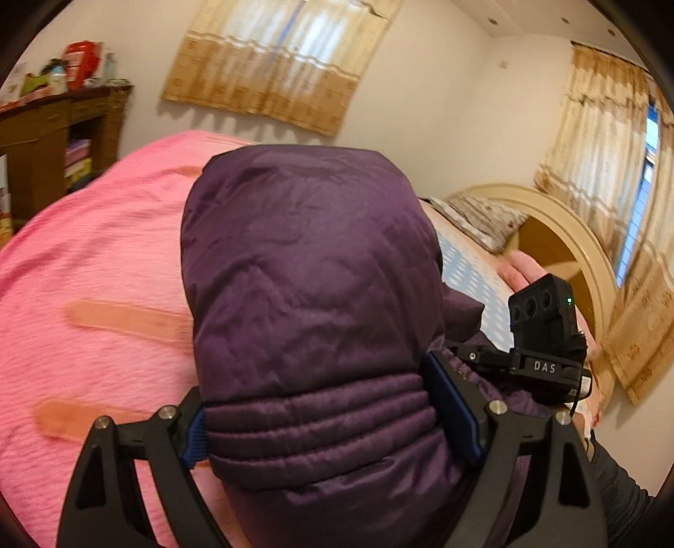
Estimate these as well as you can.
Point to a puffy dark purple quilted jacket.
column 312, row 274
